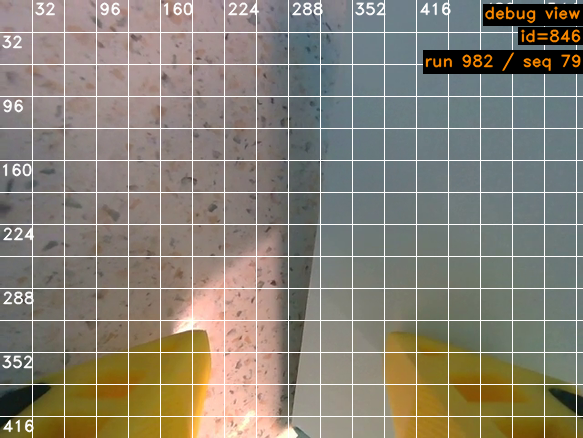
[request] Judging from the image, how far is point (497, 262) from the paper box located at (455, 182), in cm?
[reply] 1.9 cm
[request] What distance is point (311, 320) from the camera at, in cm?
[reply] 11.5 cm
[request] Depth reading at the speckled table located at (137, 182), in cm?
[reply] 9.0 cm
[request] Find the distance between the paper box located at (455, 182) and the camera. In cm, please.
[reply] 7.8 cm
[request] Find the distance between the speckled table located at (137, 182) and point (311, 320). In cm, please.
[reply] 6.7 cm
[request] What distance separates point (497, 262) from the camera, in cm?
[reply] 7.5 cm
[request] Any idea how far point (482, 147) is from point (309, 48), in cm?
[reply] 7.4 cm
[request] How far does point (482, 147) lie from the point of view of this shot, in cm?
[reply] 7.3 cm
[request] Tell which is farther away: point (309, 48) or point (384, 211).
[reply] point (309, 48)
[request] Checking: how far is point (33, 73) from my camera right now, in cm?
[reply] 7.4 cm
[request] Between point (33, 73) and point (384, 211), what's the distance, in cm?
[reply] 8.5 cm
